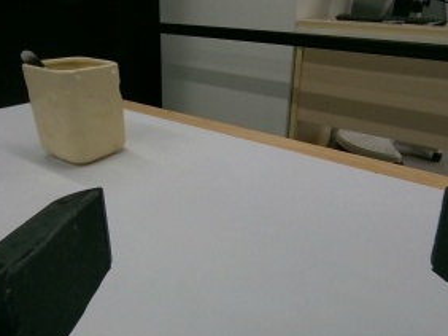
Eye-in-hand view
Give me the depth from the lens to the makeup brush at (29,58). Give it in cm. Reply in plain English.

Seen from the camera, the makeup brush at (29,58) lies at a depth of 38.0 cm.

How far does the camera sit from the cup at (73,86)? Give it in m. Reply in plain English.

The range from the camera to the cup at (73,86) is 0.359 m.

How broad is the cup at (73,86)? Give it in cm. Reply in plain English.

The cup at (73,86) is approximately 9.9 cm in width.

